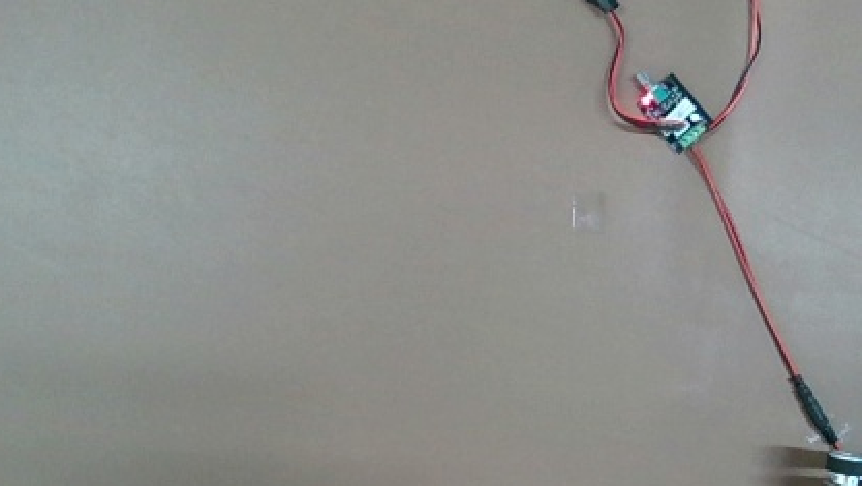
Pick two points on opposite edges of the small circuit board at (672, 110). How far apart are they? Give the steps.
Physical size ≈ 6.3 cm
Opposite edges: (642, 75), (697, 140)
Size in pixels = √((697 - 642)² + (140 - 75)²) = 85 px
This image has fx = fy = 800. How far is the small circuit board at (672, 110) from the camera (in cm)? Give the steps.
Distance from the camera = focal length · physical size / size in pixels = 800 · 6.3 / 85 = 59.3 cm
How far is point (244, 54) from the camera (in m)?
0.577
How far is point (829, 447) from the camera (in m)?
0.620
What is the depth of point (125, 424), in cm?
59.2
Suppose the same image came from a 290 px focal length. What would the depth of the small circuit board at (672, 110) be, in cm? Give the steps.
Distance from the camera = focal length · physical size / size in pixels = 290 · 6.3 / 85 = 21.5 cm
